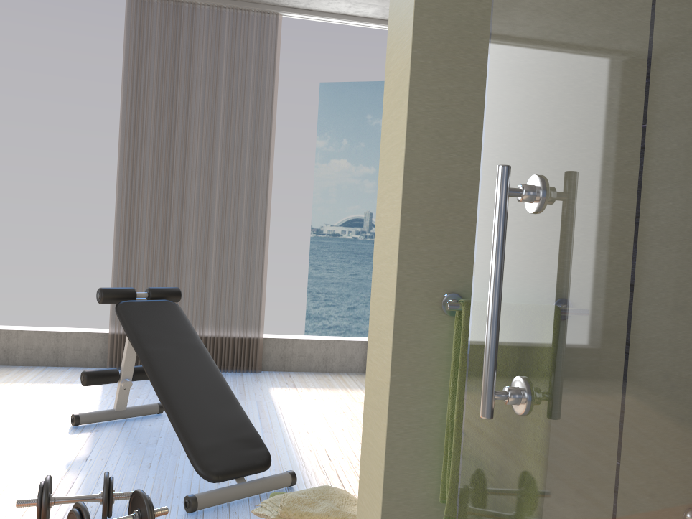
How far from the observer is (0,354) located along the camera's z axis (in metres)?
4.58

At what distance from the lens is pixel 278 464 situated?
2959 mm

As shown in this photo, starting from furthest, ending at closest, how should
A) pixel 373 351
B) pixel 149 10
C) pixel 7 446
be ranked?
pixel 149 10 > pixel 7 446 > pixel 373 351

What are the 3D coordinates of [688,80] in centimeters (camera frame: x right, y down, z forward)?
(28, -14, 51)

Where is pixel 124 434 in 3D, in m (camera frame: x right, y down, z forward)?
(-1.13, 0.89, 3.25)

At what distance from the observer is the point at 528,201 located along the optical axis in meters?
0.75

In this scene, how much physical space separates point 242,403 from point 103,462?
1.23 metres

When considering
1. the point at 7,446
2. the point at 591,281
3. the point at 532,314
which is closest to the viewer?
the point at 591,281

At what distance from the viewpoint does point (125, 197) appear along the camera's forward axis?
4.63 meters

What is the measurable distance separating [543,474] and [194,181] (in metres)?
4.34

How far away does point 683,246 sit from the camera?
0.51 m

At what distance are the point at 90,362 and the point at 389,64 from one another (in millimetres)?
4056

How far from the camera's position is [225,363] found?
4820mm

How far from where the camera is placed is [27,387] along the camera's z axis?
4043 millimetres

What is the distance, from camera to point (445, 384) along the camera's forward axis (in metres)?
1.26

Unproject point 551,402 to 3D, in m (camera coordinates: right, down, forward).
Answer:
(0.22, 0.16, 0.69)

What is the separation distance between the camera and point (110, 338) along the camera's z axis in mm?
4651

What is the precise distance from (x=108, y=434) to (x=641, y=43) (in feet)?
10.6

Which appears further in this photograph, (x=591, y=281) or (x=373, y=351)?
(x=373, y=351)

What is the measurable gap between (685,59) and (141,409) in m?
3.48

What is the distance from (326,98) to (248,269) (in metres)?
32.3

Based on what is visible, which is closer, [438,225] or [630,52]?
[630,52]

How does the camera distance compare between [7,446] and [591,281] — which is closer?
[591,281]
